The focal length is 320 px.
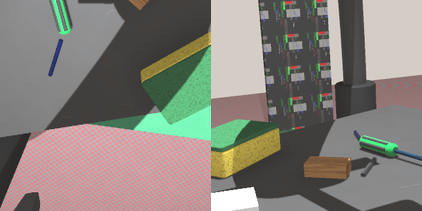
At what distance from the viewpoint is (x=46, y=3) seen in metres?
0.38

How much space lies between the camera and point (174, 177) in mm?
1528

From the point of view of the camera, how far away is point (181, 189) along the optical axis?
1566mm

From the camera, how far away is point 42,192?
162.4cm

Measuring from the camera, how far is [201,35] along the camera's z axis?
0.39 metres

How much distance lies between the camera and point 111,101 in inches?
17.87

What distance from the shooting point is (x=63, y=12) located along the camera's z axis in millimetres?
370

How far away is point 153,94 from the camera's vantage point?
40.0 cm
